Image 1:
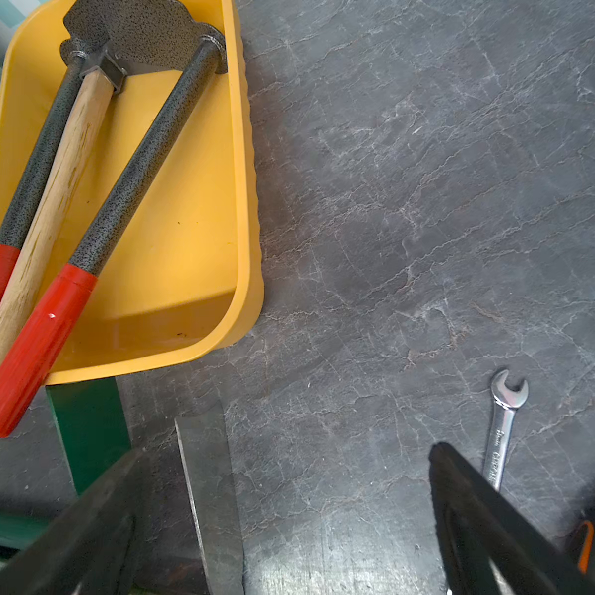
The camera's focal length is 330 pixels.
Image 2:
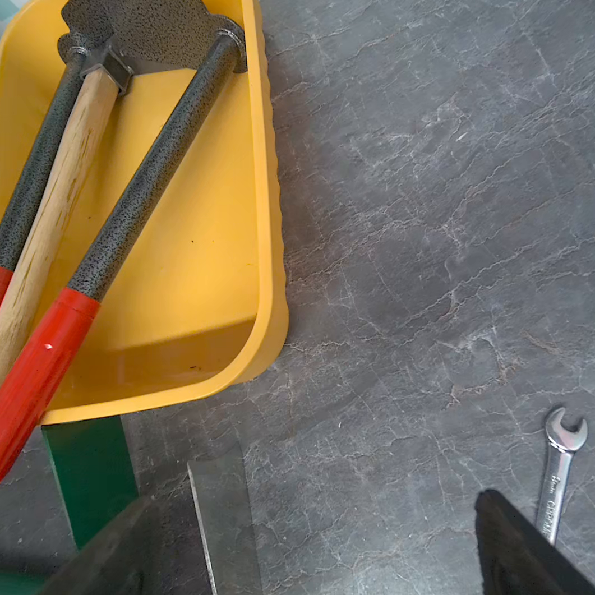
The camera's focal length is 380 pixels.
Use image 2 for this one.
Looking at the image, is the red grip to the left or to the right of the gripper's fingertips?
Left
